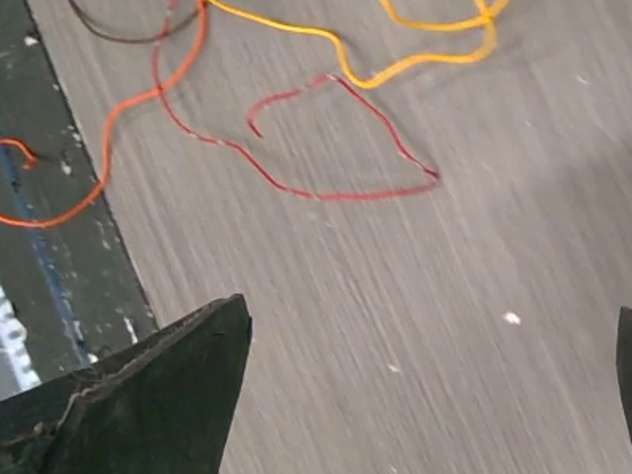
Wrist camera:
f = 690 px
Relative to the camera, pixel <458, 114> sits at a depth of 269 millimetres.
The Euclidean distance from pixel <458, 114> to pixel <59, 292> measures 264 millimetres.
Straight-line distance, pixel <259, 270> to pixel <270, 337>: 33 millimetres.
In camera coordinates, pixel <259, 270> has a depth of 340 millimetres.
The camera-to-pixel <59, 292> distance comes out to 422 millimetres.
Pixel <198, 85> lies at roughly 340 millimetres from the camera.
